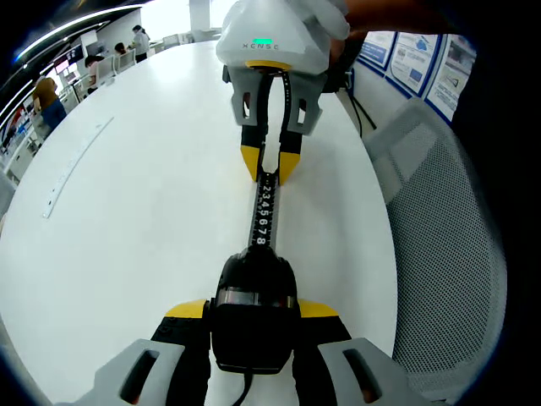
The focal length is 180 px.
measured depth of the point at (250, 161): 19 centimeters
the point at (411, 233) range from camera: 19 centimeters
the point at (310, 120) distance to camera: 14 centimeters
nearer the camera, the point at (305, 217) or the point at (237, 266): the point at (237, 266)
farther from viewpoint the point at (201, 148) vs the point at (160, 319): the point at (201, 148)
